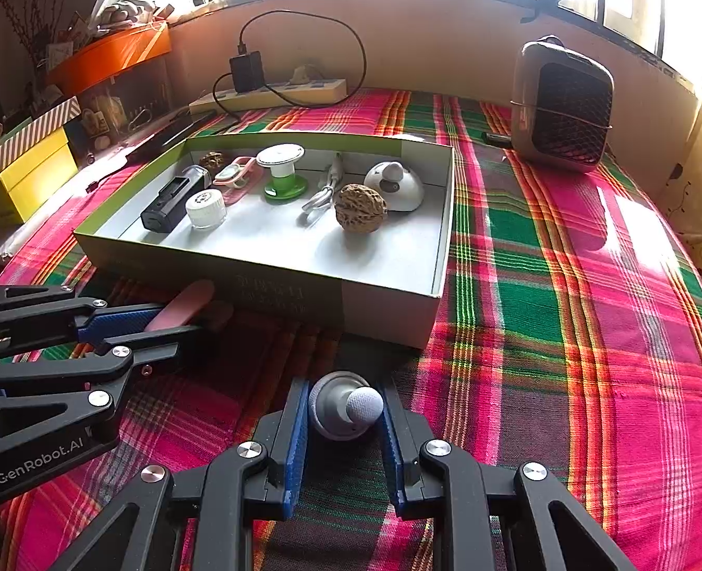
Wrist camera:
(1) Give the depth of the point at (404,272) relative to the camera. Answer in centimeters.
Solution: Its depth is about 17.1 centimeters.
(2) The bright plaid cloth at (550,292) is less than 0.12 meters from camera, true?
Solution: nope
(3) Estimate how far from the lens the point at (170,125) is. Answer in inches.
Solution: It's 15.7 inches away.
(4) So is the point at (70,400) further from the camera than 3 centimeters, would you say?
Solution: yep
